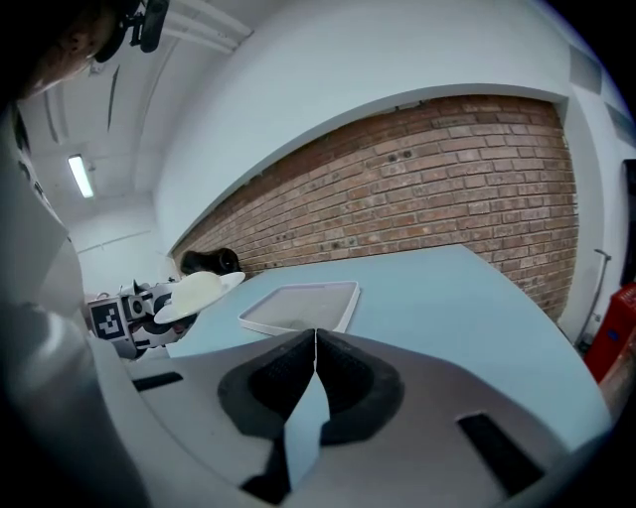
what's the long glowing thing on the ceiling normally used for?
lighting up the room

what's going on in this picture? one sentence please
a wrist camera looks past a gripper's closed dark fingertips at a light blue table with a shallow white tray on it, while another gripper on the left holds a pale dish in front of a brick wall.

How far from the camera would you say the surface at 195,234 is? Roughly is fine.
170 cm

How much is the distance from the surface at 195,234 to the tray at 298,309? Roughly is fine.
211 cm

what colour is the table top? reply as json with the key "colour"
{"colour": "light blue"}

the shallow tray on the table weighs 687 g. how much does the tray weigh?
687 g

